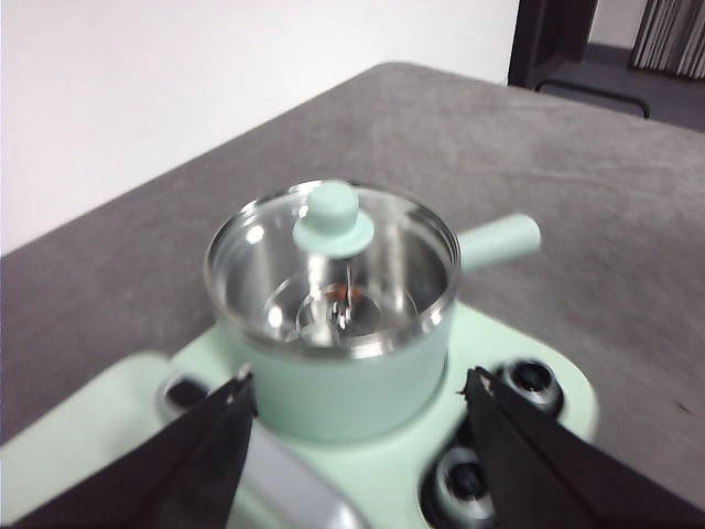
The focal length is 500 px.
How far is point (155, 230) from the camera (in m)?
0.57
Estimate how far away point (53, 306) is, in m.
0.48
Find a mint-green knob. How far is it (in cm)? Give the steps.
Pixel: (334, 230)
Edge pixels: (323, 254), (354, 187)
Apparent span = sqrt((354 - 323)^2 + (254 - 187)^2) = 74 px
Real span ≈ 4.5 cm
Distance from the camera = focal length * real span / apparent span = 500 * 4.5 / 74 = 30.4 cm
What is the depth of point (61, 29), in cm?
51.1
